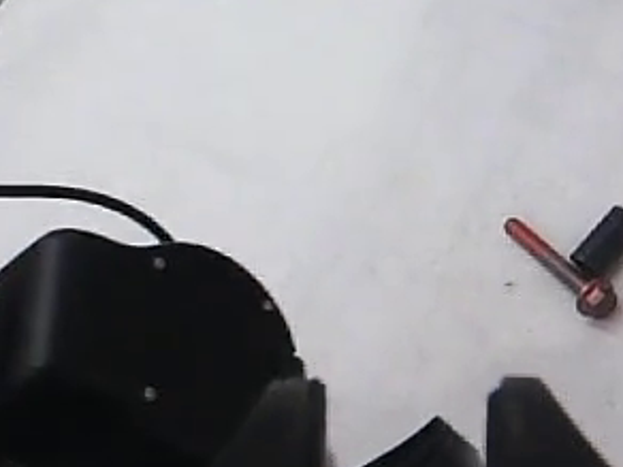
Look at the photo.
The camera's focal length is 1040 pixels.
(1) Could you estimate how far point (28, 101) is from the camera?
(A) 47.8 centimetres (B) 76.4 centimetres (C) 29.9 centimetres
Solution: B
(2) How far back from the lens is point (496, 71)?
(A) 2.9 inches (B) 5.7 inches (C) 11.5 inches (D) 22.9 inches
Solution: D
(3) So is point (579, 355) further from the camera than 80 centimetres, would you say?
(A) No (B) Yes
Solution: A
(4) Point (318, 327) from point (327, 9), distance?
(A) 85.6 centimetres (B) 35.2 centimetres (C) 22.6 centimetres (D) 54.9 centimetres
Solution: C
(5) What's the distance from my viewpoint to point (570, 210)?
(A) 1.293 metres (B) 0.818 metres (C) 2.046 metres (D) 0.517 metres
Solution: D
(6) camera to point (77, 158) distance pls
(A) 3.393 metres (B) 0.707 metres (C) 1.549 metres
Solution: B
